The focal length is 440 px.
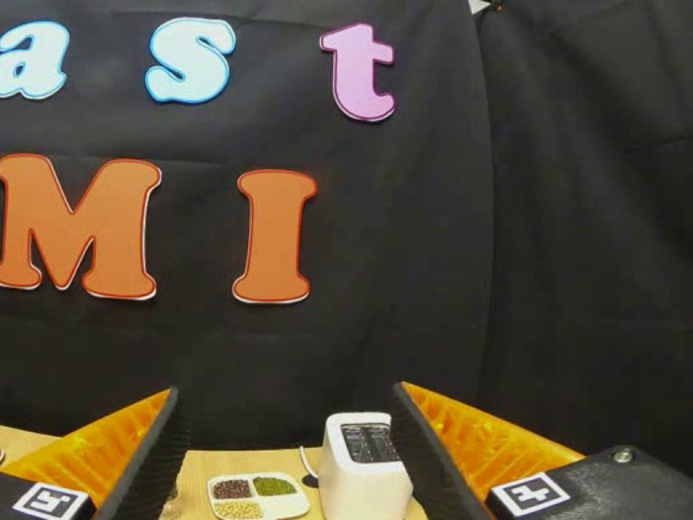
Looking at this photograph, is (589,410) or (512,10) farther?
(512,10)

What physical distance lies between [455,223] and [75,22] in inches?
42.67

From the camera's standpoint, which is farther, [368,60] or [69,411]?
[368,60]

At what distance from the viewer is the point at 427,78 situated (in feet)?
3.299

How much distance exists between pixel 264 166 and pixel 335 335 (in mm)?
435

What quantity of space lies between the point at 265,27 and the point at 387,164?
0.472 m

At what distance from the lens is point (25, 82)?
26.24 inches

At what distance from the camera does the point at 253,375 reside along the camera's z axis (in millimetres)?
851

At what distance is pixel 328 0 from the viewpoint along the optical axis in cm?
90.9

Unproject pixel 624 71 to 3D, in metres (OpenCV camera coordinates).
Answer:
(0.641, -0.430, 0.707)

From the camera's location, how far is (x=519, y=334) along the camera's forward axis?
922 mm

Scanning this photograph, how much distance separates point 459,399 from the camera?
1.016 meters

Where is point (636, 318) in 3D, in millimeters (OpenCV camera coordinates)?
(564, 146, 678)

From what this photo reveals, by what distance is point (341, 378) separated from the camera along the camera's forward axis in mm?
923

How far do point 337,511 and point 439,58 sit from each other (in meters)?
1.172

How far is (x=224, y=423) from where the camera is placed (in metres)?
0.834

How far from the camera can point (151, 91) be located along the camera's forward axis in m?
0.756

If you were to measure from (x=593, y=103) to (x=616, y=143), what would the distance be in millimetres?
129

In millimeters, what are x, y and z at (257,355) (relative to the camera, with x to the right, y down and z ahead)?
(-177, 228, 853)

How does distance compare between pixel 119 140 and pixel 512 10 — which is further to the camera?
pixel 512 10

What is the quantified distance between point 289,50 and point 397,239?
55.5 centimetres
